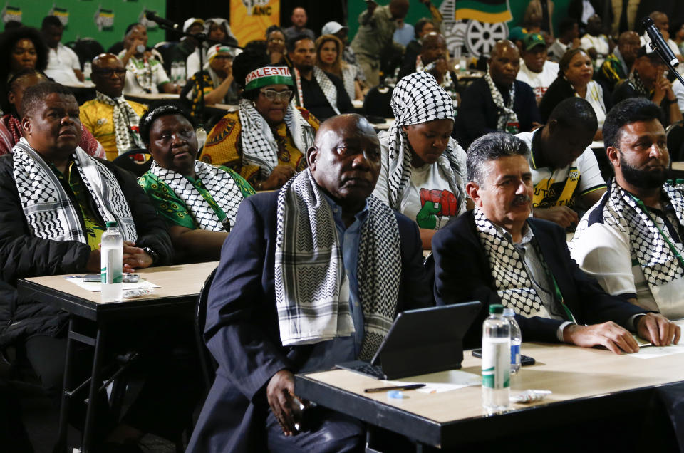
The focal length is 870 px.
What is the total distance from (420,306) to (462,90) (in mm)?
7002

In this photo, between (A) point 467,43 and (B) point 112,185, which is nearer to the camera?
(B) point 112,185

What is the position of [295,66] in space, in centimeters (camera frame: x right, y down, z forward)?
(-41, -142, 772)

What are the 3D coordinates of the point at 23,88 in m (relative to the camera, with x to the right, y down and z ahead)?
(-1.76, -0.76, 4.82)

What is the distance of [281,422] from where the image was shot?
2191 millimetres

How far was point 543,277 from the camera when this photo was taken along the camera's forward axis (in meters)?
2.75

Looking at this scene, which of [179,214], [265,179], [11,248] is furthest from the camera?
[265,179]

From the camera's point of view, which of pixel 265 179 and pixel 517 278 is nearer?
pixel 517 278

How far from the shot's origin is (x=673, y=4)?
615 inches

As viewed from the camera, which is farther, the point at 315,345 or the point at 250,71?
the point at 250,71

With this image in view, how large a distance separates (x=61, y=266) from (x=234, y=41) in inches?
302

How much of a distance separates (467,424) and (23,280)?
2127mm

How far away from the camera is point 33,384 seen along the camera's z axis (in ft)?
11.0

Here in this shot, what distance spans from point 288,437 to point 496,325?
2.15 ft

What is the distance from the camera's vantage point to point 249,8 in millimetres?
12711

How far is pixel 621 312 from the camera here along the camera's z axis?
2.69 metres

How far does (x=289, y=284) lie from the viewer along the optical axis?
7.70 ft

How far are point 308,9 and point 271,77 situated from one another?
8.37 meters

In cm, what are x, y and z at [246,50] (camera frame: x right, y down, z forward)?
(-65, -121, 600)

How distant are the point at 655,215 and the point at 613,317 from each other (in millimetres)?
734

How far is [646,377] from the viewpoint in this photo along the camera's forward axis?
210cm

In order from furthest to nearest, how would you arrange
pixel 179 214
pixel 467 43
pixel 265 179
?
1. pixel 467 43
2. pixel 265 179
3. pixel 179 214

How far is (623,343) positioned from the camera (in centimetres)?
239
